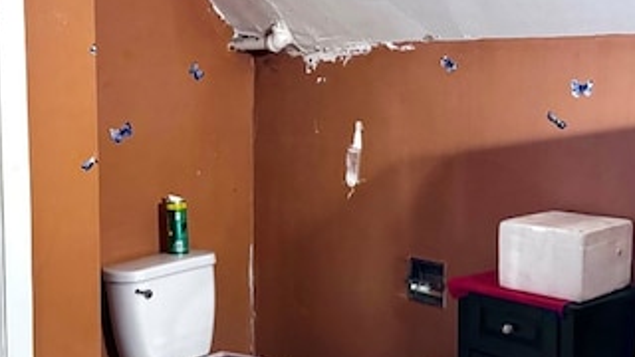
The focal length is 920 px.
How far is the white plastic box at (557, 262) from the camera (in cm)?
229.7
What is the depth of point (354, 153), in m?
3.143
